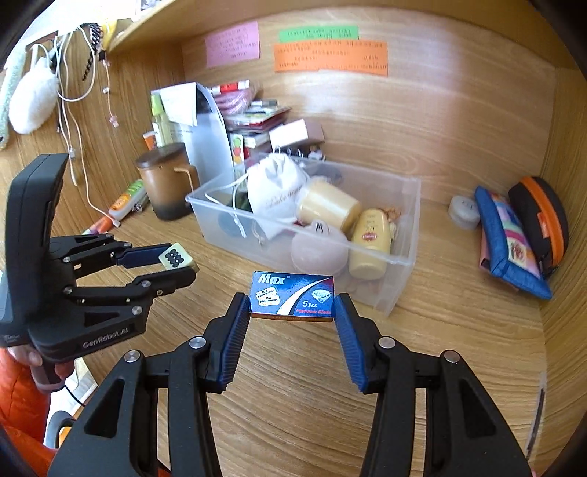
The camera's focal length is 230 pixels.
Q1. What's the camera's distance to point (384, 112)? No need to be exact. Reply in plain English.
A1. The camera sees point (384, 112) at a depth of 0.31 m.

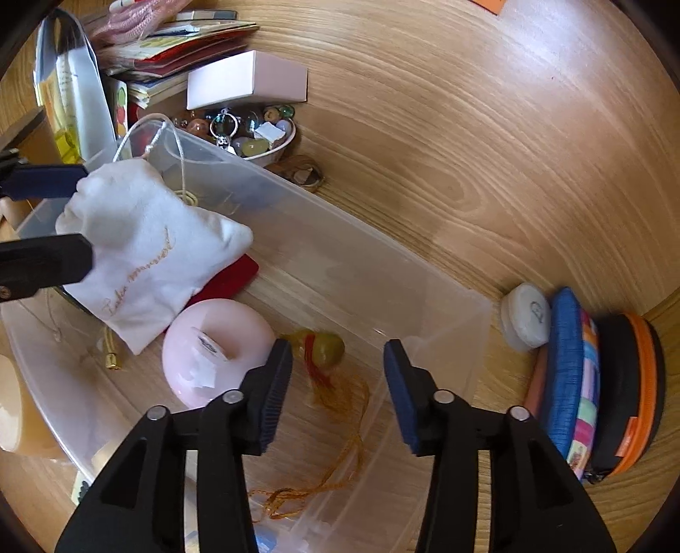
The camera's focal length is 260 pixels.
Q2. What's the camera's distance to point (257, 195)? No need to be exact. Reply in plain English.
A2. The camera sees point (257, 195) at a depth of 0.14 m.

